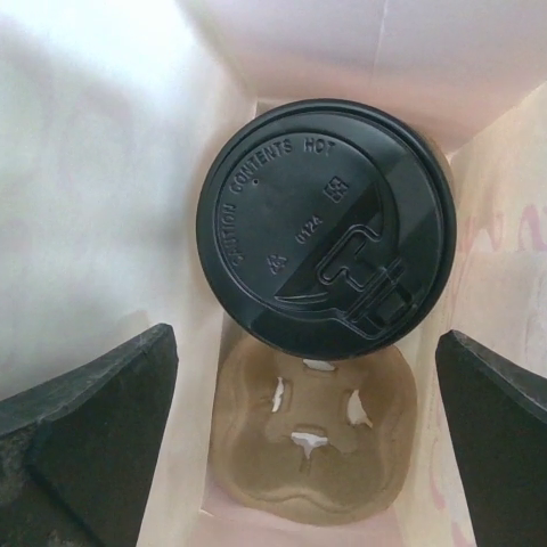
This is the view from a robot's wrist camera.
| left or right the brown cup carrier near (272, 456) | left |
